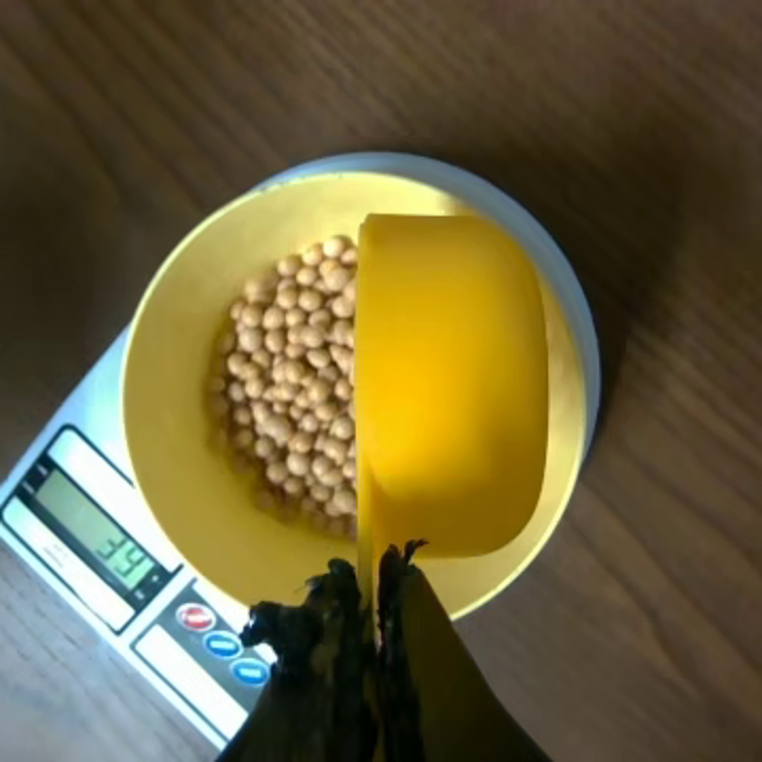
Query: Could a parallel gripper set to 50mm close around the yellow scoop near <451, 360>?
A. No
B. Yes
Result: B
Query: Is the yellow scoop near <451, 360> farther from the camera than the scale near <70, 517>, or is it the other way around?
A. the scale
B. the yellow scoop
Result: A
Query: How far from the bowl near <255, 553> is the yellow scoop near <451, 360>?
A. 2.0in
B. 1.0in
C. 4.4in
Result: C
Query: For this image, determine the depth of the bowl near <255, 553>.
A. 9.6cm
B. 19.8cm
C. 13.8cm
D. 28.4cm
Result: B
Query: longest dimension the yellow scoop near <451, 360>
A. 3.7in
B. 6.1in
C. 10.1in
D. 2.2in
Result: D
